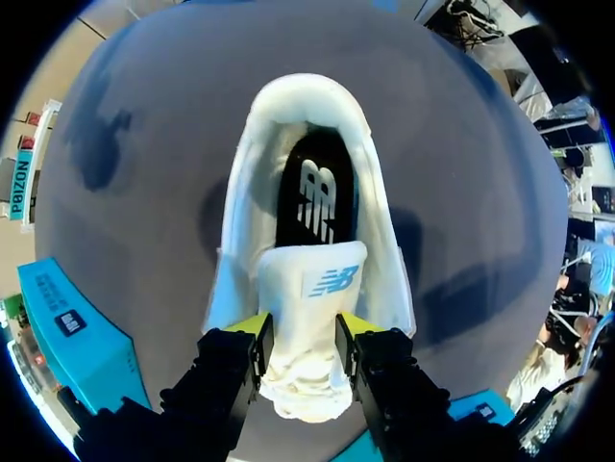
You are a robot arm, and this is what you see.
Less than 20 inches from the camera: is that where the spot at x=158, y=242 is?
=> Yes
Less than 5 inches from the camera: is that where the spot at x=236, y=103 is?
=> No
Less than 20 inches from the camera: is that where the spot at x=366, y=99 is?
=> Yes
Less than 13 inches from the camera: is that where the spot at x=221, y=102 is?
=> Yes
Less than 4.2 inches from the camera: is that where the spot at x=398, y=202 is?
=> No
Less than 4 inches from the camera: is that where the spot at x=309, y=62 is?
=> No
